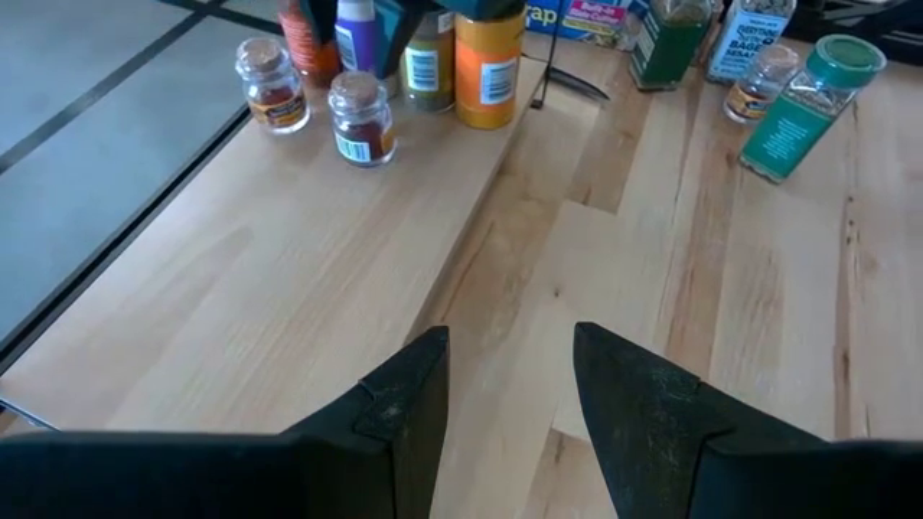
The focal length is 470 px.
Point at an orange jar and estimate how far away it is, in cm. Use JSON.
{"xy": [488, 41], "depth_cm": 30.1}
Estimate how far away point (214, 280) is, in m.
0.288
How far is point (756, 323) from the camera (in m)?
0.329
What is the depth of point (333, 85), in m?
0.306
